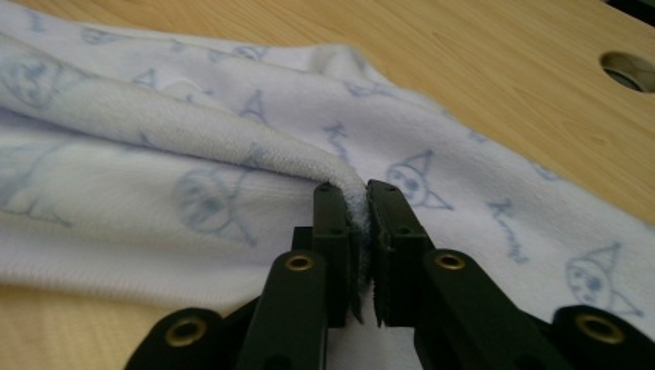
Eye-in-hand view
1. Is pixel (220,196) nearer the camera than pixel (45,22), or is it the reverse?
Pixel (220,196), I think.
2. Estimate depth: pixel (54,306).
I'd say 0.128 m.
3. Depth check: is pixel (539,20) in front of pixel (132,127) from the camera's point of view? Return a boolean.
false
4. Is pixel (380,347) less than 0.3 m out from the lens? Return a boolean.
true
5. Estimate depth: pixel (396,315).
That's 0.079 m.
